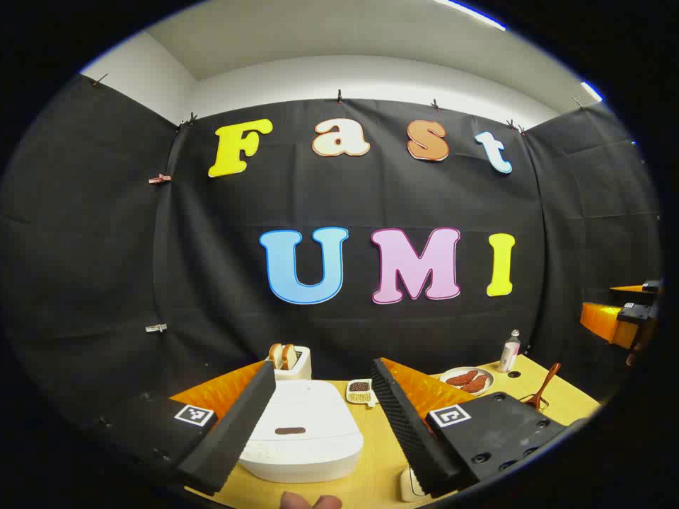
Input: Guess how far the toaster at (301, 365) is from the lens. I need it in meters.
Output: 0.601 metres
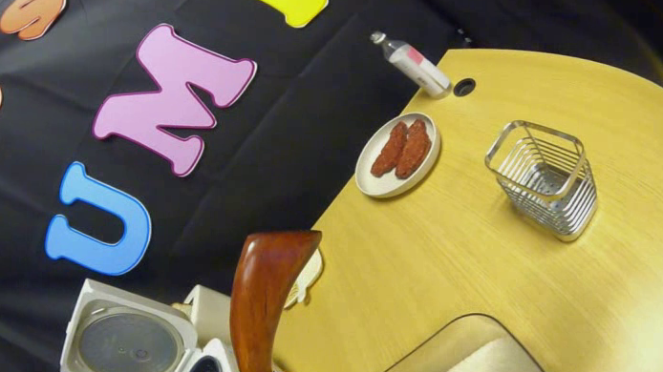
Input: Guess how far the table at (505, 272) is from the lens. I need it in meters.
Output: 0.298 metres
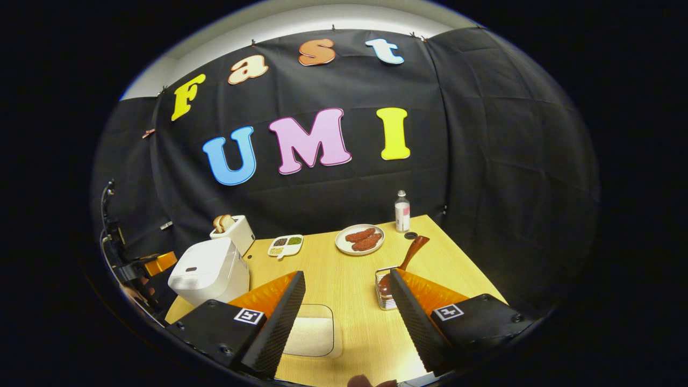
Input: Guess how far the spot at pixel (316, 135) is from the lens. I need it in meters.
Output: 0.743 metres
